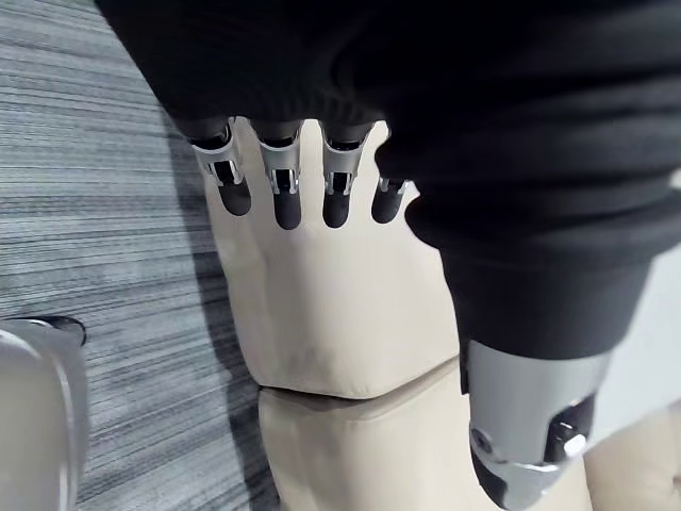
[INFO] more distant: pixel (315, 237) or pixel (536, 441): pixel (315, 237)
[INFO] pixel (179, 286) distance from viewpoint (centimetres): 57
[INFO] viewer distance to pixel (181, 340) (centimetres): 57
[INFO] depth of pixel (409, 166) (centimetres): 6
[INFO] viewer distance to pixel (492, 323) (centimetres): 7
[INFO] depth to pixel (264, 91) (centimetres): 8
